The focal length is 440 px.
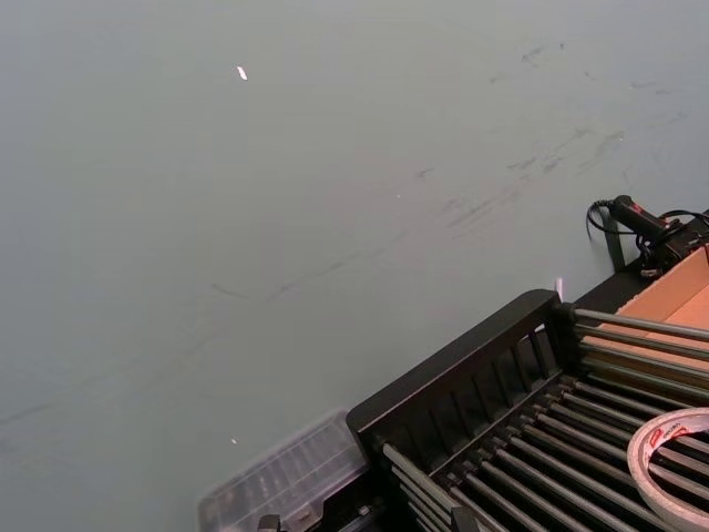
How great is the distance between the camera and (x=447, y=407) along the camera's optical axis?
1.295ft

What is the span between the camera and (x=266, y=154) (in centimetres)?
37.5

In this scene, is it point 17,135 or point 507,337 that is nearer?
point 17,135

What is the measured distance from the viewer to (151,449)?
1.308 ft

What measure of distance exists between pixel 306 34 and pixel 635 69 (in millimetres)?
440

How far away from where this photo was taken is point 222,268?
15.16 inches

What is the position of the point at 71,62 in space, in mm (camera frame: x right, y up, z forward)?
(-206, 147, 313)

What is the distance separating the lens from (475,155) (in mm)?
470

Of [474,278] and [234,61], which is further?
[474,278]

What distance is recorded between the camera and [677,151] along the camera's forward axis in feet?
2.016

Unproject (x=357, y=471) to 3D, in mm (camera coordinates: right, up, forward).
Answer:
(-1, -178, 378)

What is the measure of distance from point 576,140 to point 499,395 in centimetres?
32.6

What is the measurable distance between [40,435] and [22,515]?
0.246 ft

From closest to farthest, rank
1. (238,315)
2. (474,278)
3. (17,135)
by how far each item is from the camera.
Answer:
1. (17,135)
2. (238,315)
3. (474,278)

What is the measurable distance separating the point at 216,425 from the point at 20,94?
0.309 m

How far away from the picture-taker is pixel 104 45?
1.039 feet

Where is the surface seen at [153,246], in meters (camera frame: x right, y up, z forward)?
(-0.170, 0.016, 0.362)

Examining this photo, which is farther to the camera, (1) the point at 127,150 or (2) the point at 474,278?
(2) the point at 474,278

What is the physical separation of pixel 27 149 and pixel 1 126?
1.9 cm

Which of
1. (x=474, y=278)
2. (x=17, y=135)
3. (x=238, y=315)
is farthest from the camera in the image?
(x=474, y=278)

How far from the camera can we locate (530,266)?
0.534m

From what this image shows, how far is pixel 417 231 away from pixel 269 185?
0.158m

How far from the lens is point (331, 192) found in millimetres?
405
